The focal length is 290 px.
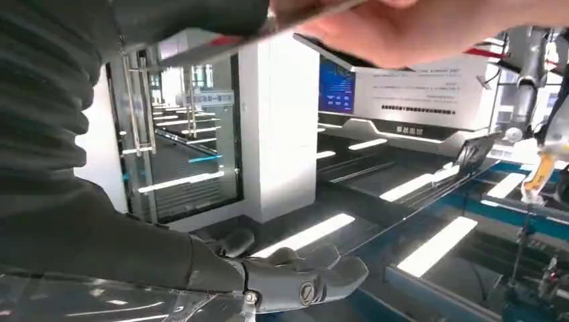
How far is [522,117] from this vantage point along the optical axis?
1496mm

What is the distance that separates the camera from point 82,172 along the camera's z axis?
8.650 feet
